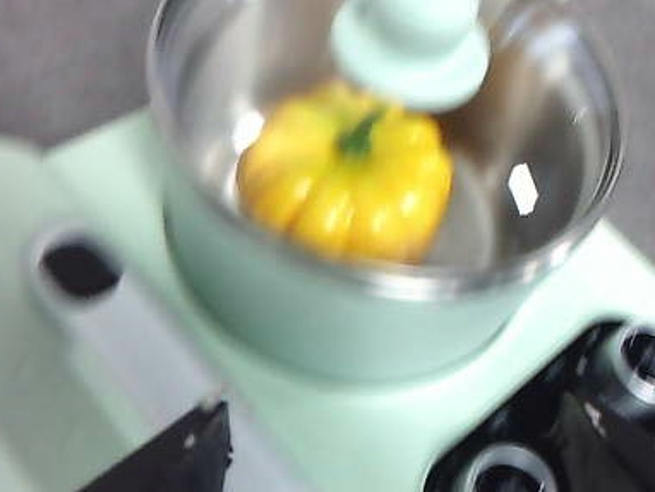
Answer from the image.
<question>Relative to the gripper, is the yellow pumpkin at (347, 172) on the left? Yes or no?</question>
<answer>yes</answer>
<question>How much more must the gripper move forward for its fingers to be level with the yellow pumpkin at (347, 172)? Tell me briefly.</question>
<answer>To be level with the yellow pumpkin at (347, 172), the gripper must still advance 6.5 in.</answer>
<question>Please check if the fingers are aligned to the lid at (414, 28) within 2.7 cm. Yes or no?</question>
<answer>no</answer>
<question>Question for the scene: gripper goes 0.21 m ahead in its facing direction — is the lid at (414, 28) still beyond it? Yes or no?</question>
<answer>no</answer>
